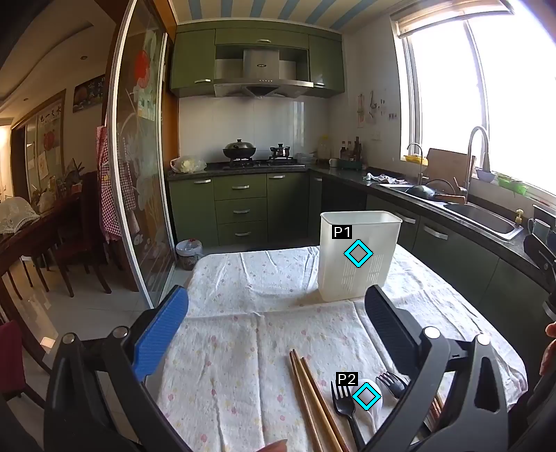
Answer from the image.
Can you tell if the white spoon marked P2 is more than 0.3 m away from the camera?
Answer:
no
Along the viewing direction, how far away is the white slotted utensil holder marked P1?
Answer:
roughly 0.343 m
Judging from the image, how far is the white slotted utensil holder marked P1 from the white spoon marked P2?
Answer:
roughly 0.230 m
